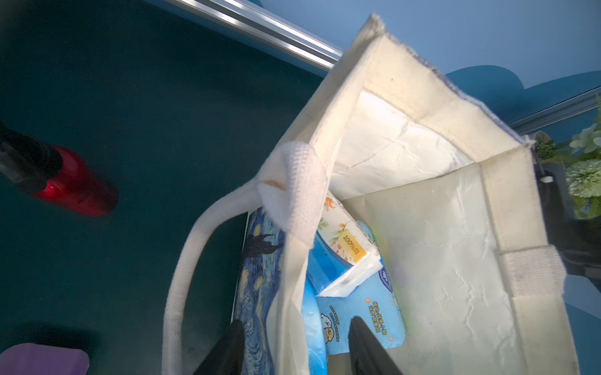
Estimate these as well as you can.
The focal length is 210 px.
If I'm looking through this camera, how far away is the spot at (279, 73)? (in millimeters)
Roughly 410 millimeters

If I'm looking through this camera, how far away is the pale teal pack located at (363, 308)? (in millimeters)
Roughly 235 millimeters

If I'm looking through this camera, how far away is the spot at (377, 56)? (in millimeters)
Roughly 107 millimeters

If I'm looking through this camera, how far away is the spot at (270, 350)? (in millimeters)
Roughly 77 millimeters

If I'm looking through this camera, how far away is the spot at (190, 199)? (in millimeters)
Roughly 308 millimeters

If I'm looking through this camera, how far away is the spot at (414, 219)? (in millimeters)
Roughly 240 millimeters

